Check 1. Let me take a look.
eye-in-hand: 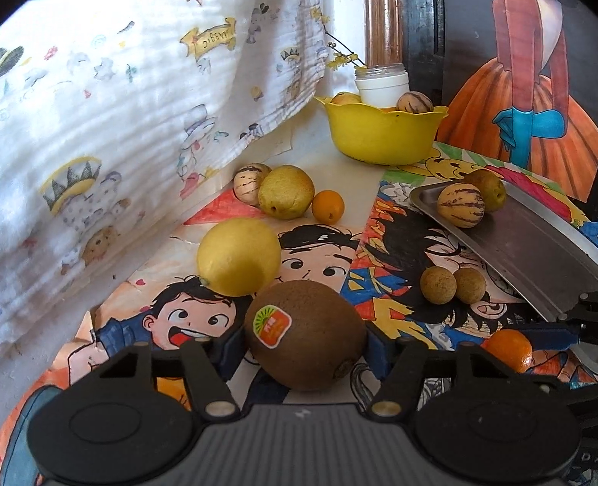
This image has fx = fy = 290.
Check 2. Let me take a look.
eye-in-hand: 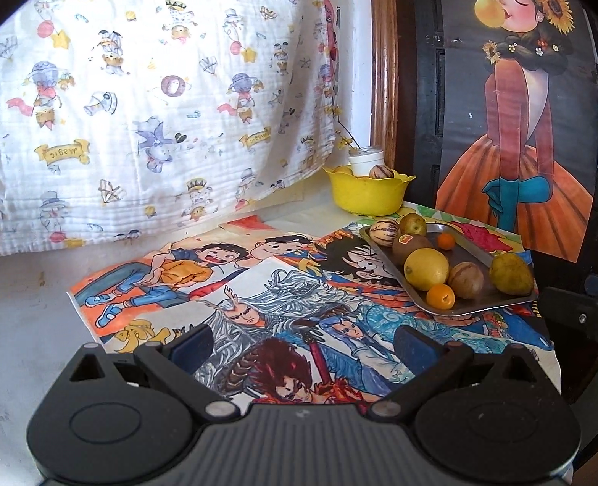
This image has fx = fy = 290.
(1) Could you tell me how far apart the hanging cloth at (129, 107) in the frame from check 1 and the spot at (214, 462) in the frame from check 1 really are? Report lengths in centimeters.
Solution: 15.7 cm
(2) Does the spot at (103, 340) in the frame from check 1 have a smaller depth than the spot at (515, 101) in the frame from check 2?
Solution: Yes
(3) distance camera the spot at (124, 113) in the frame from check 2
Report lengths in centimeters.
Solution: 27.4 cm
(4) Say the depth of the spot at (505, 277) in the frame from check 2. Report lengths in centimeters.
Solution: 29.4 cm
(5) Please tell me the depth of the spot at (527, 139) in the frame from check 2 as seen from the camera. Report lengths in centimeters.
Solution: 64.7 cm
